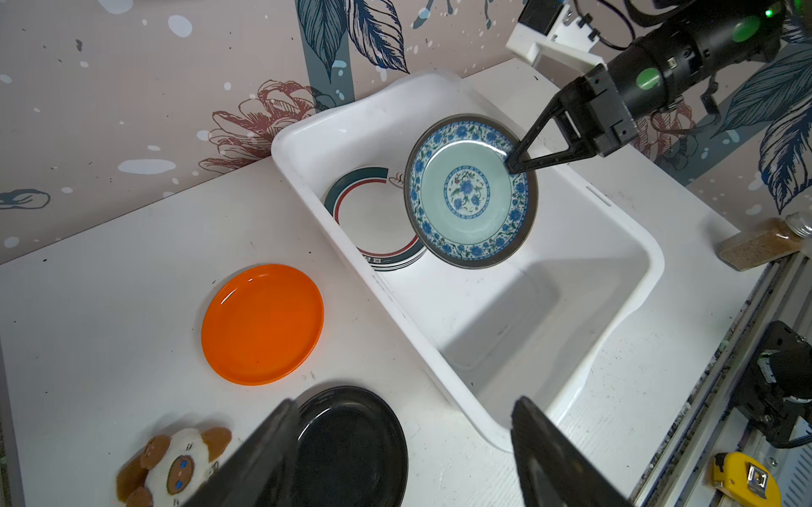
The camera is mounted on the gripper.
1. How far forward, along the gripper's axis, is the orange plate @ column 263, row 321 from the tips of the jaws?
Estimated 24.8 centimetres.
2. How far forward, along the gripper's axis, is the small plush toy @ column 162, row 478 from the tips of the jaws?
Estimated 10.0 centimetres.
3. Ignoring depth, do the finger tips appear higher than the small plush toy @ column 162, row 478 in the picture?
Yes.
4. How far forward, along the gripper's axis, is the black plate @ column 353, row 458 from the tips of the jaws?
Estimated 13.5 centimetres.
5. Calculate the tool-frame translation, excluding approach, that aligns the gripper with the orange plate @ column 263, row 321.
It's 18.8 centimetres left and 17.2 centimetres down.
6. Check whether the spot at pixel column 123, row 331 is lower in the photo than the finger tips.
No.
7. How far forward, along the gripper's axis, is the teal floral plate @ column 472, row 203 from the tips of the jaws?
Estimated 23.9 centimetres.
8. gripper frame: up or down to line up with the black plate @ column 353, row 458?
Move down.
